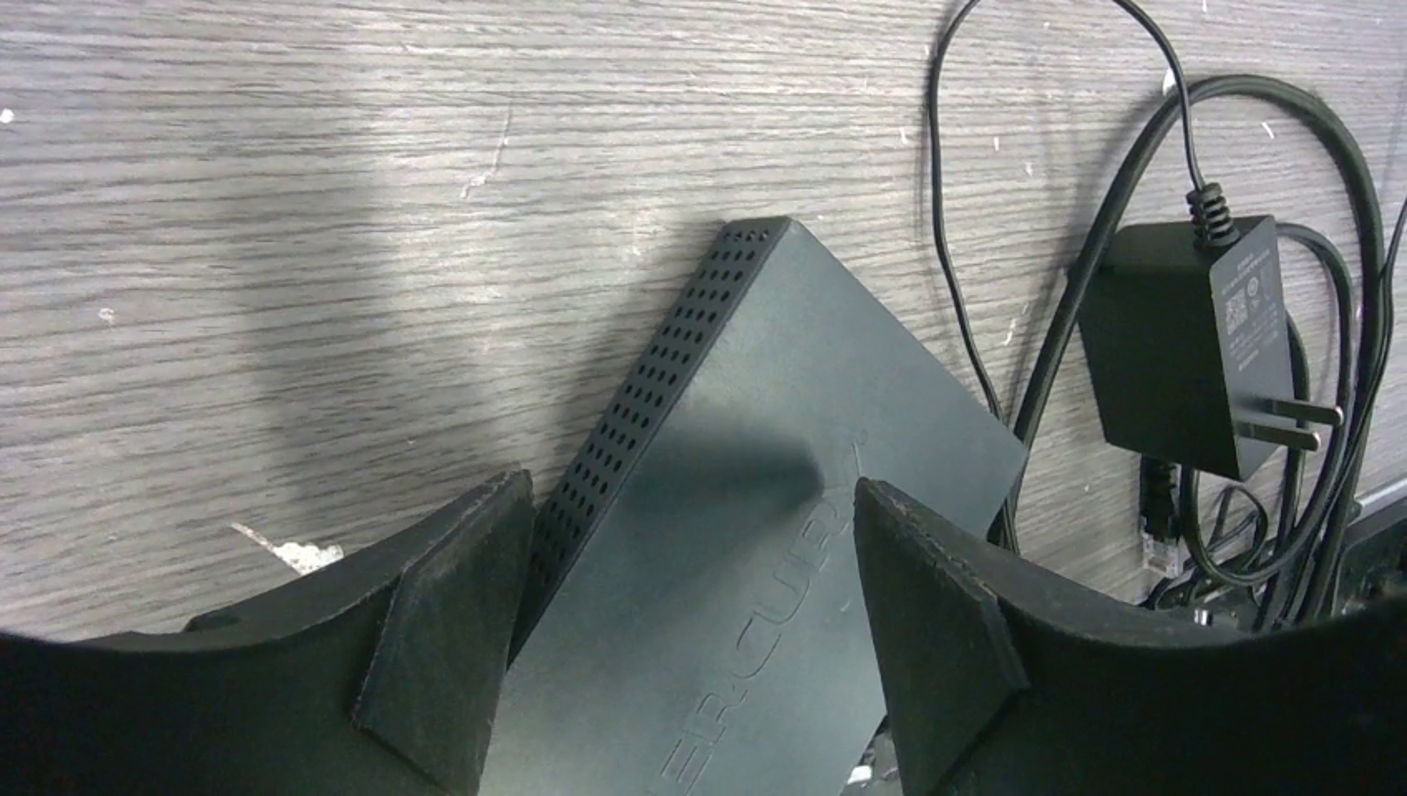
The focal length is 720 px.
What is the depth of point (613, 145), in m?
0.147
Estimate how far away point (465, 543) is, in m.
0.108
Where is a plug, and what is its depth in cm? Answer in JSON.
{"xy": [1185, 335], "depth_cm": 19.9}
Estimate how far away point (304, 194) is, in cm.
12.3
